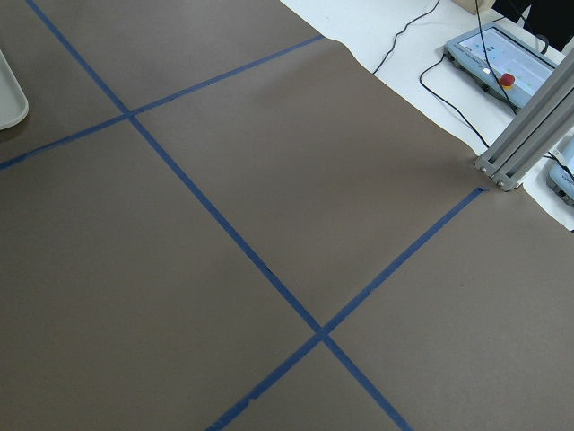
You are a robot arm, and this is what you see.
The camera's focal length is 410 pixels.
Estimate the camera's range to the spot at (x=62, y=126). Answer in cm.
55.7 centimeters.
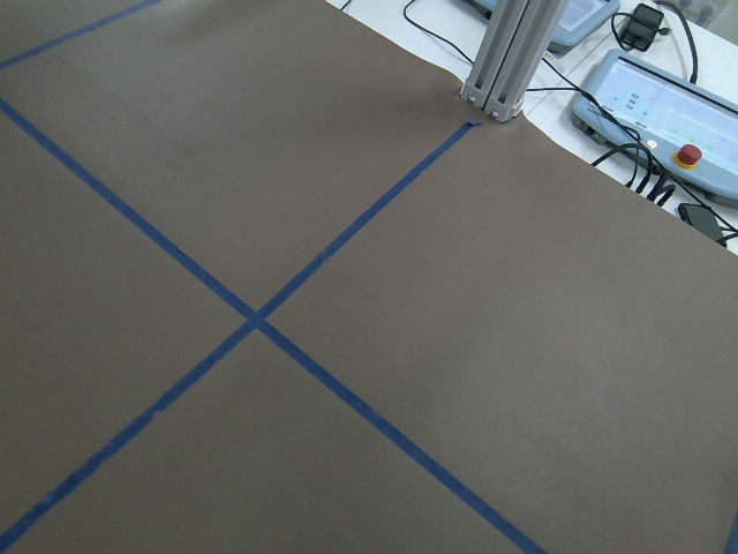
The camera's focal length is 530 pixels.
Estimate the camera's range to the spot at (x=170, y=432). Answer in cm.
38.1 centimeters.
